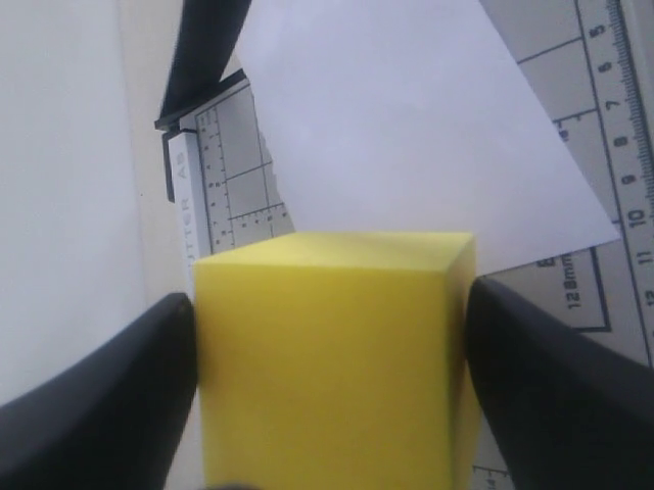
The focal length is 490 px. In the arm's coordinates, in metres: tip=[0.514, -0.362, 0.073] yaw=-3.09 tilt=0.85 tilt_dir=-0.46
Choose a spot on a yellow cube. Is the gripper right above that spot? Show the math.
Yellow cube: at (334, 380)
Where the gripper would land: (319, 337)
Gap right in the image ≈ 0.016 m
Gap up in the image ≈ -0.005 m
Image right, in the arm's axes = (cos(yaw), sin(yaw)) = (cos(-3.09), sin(-3.09)) = (-0.999, -0.052)
Image up, in the arm's axes = (-sin(yaw), cos(yaw)) = (0.052, -0.999)
Move = gap right * image right + gap up * image up = 0.016 * (-0.999, -0.052) + (-0.005) * (0.052, -0.999) = (-0.016, 0.004) m
Target = tip + move = (0.514, -0.362) + (-0.016, 0.004) = (0.498, -0.358) m
Length of the move = sqrt((-0.016)^2 + 0.004^2) = 0.016 m
Lined up (within 0.02 m)? 0.016 < 0.02, so yes
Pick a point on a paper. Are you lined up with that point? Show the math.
Paper: at (403, 121)
Where the gripper would land: (319, 337)
Gap right in the image ≈ -0.017 m (as if seen from straight overhead; perspective puts the point's pixel right of the landing spot)
Gap up in the image ≈ 0.066 m
Image right, in the arm's axes = (cos(yaw), sin(yaw)) = (cos(-3.09), sin(-3.09)) = (-0.999, -0.052)
Image up, in the arm's axes = (-sin(yaw), cos(yaw)) = (0.052, -0.999)
Move = gap right * image right + gap up * image up = -0.017 * (-0.999, -0.052) + 0.066 * (0.052, -0.999) = (0.020, -0.065) m
Target = tip + move = (0.514, -0.362) + (0.020, -0.065) = (0.534, -0.427) m
Length of the move = sqrt(0.020^2 + (-0.065)^2) = 0.068 m
Lined up (within 0.02 m)? 0.068 >= 0.02, so no
